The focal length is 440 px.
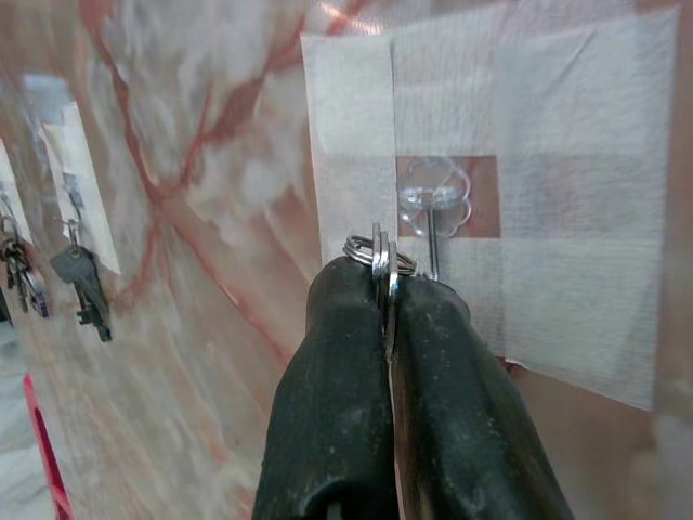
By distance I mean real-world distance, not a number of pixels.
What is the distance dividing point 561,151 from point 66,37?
0.283 meters

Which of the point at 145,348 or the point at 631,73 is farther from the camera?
the point at 145,348

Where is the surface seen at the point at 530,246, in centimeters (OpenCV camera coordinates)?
(4.4, -0.3, 10.7)

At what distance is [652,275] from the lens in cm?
9.2

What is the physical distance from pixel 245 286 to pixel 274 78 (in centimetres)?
9.1

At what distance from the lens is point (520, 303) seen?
11.2 cm

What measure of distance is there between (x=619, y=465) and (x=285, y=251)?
12.4cm

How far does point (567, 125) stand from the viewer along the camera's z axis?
95 mm

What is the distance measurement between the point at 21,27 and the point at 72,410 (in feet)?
1.383

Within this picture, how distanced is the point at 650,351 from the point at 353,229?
8.6cm

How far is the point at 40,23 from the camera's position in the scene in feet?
0.896

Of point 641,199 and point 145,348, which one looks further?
point 145,348

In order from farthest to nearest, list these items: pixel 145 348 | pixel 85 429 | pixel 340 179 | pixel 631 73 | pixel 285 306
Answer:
pixel 85 429 > pixel 145 348 > pixel 285 306 > pixel 340 179 > pixel 631 73

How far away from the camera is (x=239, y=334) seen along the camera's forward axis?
212 mm

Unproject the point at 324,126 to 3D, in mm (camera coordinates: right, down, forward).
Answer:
(-8, -42, 140)

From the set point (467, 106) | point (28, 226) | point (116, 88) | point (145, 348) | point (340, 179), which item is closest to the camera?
point (467, 106)

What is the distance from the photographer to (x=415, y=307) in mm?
83

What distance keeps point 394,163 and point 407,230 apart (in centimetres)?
2.0

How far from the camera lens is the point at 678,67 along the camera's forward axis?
80mm

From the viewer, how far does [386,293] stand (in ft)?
0.324

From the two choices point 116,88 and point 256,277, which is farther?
point 116,88

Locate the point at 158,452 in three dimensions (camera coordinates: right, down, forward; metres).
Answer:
(-0.151, 0.154, 0.347)

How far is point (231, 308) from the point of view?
0.693 feet
